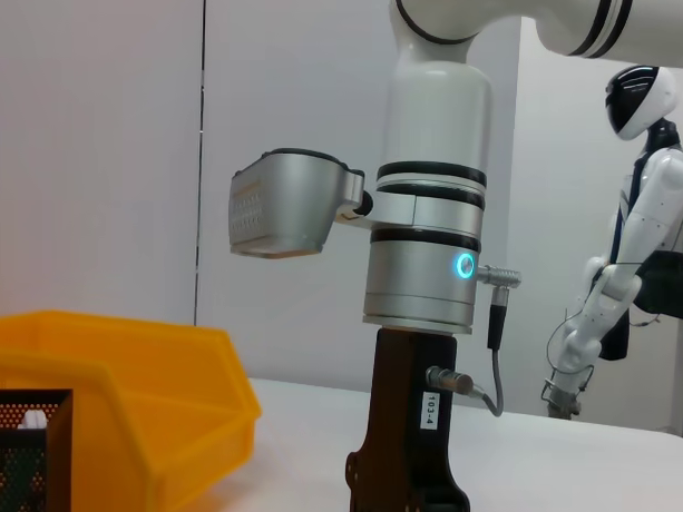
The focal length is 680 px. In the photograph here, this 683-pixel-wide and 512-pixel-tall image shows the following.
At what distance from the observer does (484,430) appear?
27.89 inches

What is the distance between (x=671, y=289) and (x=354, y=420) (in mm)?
1490

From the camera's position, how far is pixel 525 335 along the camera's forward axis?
249.1 centimetres

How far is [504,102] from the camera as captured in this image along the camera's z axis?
80.6cm

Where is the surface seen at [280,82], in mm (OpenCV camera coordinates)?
(-78, -220, 860)

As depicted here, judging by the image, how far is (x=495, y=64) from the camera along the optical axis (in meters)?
0.804

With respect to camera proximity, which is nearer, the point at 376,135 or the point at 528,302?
the point at 376,135

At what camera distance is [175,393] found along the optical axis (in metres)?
0.543

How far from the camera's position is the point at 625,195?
1958mm

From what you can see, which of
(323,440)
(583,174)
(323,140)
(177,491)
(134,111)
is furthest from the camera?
(583,174)

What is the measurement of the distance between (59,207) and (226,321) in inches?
12.08

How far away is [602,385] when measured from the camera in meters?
2.457

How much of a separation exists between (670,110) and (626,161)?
21.47 inches

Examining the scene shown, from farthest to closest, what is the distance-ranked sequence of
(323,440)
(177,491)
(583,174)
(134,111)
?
(583,174) → (134,111) → (323,440) → (177,491)

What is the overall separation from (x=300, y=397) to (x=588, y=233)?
188.9cm

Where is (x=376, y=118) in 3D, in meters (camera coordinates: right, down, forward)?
(0.042, -0.169, 0.836)

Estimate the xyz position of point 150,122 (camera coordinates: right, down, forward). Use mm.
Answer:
(-220, -154, 784)

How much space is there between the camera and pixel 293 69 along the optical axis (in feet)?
2.805

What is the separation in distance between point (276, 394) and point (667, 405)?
80.31 inches

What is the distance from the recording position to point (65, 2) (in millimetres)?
637

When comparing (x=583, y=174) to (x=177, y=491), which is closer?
(x=177, y=491)

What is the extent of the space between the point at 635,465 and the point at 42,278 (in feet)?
1.875
